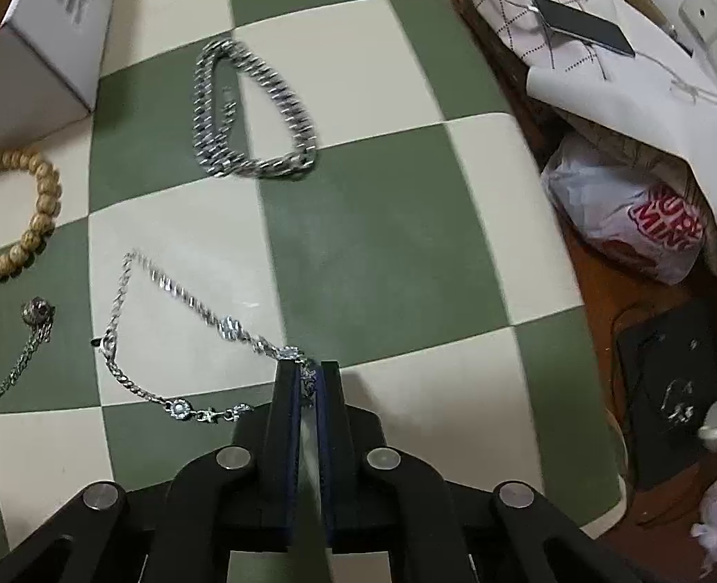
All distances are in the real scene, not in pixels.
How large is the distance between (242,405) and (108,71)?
0.18m

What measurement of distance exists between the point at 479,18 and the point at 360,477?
0.69m

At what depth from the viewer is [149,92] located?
16.4cm

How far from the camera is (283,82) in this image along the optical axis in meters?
0.16

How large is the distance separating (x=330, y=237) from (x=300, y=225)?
0.46 inches

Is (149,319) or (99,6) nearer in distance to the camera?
(149,319)

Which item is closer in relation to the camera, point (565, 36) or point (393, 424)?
point (393, 424)

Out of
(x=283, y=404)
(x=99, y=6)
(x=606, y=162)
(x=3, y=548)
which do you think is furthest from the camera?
(x=606, y=162)

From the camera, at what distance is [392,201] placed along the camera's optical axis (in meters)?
0.15

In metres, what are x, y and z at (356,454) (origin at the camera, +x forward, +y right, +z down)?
(0.086, 0.000, 0.034)

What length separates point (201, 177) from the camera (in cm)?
15.3

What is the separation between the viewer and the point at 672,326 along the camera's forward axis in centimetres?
55.6

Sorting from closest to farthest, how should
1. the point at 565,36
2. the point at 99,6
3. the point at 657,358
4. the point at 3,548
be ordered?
the point at 3,548, the point at 99,6, the point at 565,36, the point at 657,358

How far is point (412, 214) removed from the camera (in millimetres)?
148

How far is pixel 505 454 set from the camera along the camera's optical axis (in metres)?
0.13

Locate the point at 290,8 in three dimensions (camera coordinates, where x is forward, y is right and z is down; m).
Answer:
(0.171, -0.029, -0.135)

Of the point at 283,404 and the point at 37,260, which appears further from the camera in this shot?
the point at 37,260

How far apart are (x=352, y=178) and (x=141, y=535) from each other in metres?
0.13

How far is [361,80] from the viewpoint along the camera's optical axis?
16.0 centimetres

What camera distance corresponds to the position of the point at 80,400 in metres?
0.14

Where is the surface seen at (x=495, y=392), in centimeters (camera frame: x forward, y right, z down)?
(13.5, 4.6, 3.4)

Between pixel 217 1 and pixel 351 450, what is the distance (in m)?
0.21

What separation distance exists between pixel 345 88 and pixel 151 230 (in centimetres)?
9.6
